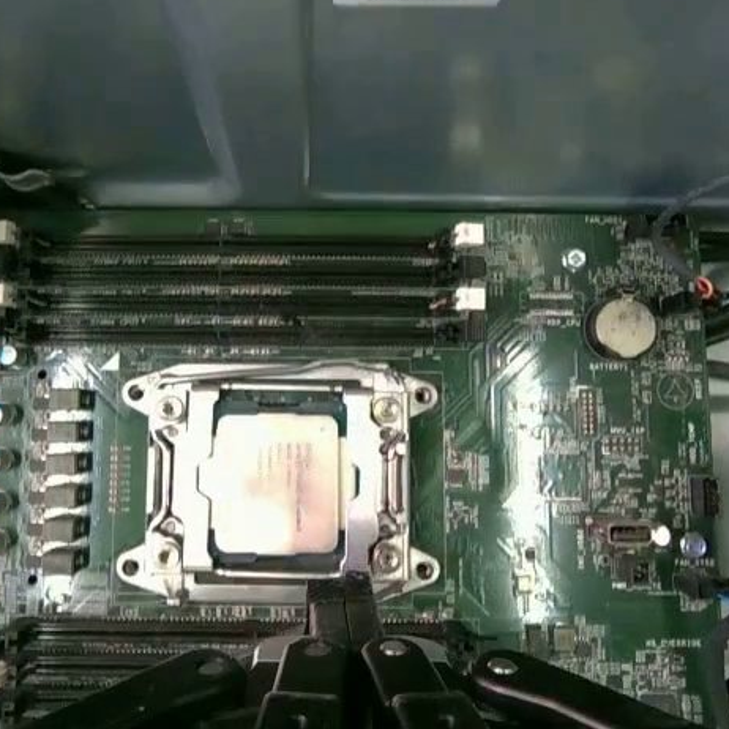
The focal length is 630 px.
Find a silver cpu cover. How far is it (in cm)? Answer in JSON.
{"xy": [278, 463], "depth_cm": 19.6}
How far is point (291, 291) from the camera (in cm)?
20.8
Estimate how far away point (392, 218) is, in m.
0.210
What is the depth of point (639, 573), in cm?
20.0
